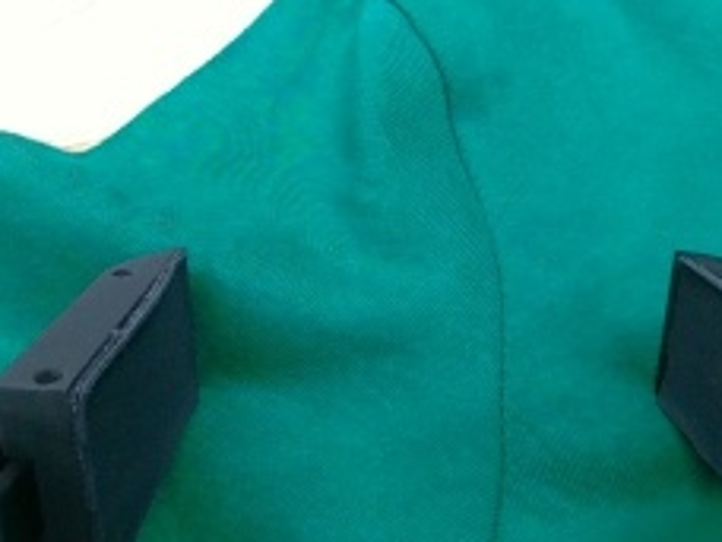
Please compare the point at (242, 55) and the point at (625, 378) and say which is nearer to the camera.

the point at (625, 378)

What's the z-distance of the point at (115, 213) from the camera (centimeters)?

10.4 centimeters

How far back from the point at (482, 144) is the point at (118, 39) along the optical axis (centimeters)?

2.7 centimeters

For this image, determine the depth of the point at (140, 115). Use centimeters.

13.1 centimeters

